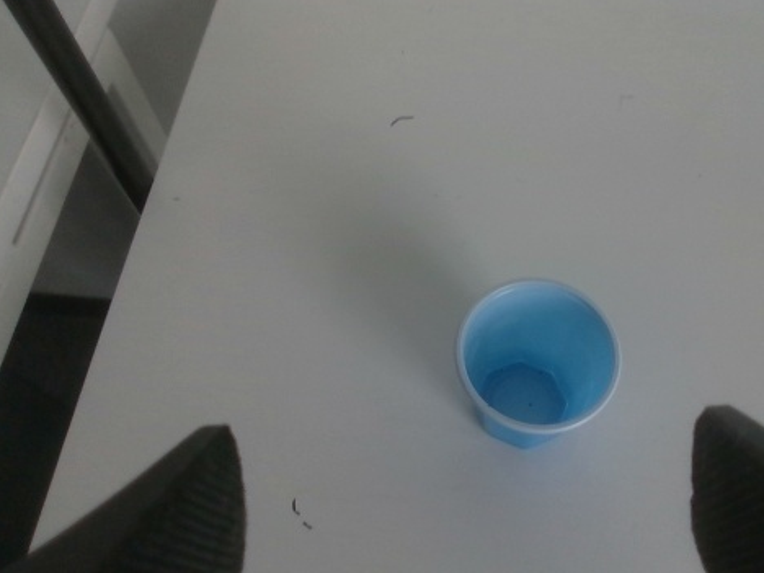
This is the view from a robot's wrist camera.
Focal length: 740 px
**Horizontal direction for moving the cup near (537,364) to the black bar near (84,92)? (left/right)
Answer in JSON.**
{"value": "left"}

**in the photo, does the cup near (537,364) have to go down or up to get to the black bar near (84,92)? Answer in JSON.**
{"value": "up"}

